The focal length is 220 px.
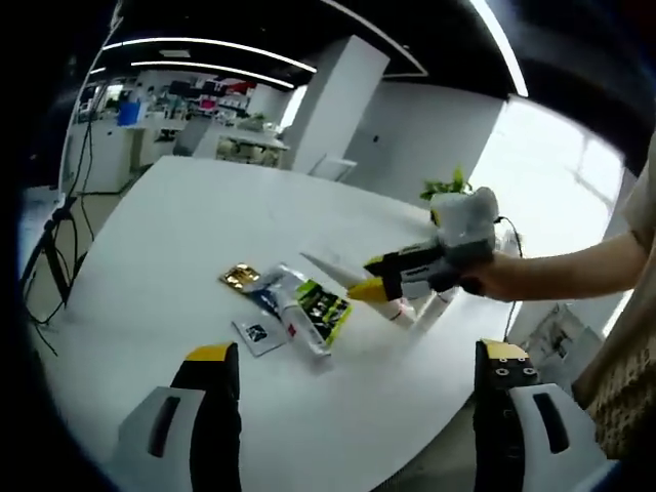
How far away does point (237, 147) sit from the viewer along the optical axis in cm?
341.8

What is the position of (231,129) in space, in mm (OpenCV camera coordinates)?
(-1530, -1568, 2154)

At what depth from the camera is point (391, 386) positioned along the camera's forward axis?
25.7 cm

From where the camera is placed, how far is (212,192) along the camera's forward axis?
1.742 ft

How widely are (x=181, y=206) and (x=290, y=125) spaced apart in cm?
278.9

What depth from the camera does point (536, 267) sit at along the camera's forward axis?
0.180 metres

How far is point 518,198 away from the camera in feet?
5.868

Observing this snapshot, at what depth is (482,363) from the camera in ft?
0.273

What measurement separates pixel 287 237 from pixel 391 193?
2747mm

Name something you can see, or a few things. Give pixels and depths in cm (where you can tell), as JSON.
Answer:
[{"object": "red band", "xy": [305, 329]}, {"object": "gold sachet", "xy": [238, 276], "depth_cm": 31.9}, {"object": "tube", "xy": [334, 271], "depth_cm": 25.8}, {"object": "small dark sachet", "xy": [257, 335], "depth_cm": 24.8}, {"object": "table", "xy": [154, 246]}, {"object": "silvery blue pouch", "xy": [273, 287], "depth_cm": 33.3}]

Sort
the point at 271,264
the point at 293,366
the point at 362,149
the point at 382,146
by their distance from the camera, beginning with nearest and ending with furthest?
1. the point at 293,366
2. the point at 271,264
3. the point at 382,146
4. the point at 362,149

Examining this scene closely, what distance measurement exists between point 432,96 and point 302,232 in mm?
3151

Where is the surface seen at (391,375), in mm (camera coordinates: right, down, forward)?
(59, 179, 275)

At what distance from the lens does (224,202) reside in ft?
1.669

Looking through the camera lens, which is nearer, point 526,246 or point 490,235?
point 490,235

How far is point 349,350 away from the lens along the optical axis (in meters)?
0.292

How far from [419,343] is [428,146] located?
285.1 centimetres

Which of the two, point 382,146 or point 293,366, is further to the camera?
point 382,146
